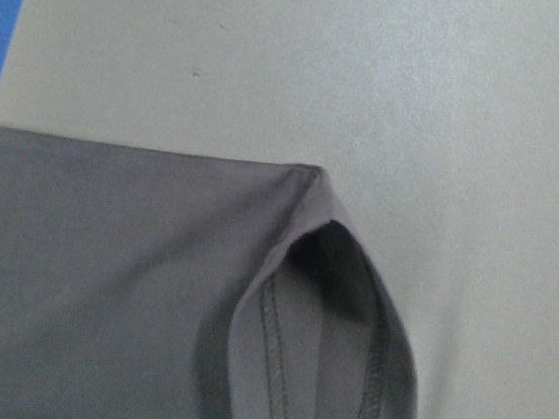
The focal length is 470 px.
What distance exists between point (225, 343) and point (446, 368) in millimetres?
89

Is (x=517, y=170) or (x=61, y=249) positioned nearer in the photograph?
(x=61, y=249)

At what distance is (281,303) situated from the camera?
172 millimetres

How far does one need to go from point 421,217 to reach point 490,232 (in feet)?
0.098

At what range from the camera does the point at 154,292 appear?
0.174 m

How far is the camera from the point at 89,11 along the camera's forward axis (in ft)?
0.588

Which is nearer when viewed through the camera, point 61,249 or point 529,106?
point 61,249

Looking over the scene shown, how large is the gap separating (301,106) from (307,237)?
5.3 cm

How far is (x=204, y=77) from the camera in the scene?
7.20 inches

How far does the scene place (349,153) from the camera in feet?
0.615

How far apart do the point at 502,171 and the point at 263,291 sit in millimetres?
110

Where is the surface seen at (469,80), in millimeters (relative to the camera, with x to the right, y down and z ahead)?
(78, -53, 194)

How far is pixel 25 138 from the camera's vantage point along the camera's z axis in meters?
0.173

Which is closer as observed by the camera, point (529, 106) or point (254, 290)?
point (254, 290)

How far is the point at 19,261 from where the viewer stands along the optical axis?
0.170 m

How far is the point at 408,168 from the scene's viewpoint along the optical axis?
19.0 centimetres

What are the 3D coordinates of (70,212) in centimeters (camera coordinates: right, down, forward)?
(-7.7, 0.1, 17.3)

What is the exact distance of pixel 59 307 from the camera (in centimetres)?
17.0

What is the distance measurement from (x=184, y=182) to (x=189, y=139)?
0.66 inches

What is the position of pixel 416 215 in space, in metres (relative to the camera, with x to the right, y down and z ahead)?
(0.055, 0.002, 0.189)

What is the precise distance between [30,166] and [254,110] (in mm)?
86
